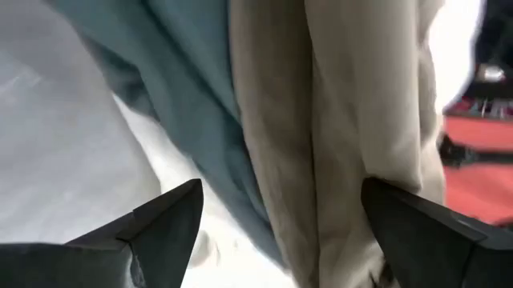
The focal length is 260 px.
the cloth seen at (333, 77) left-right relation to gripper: right
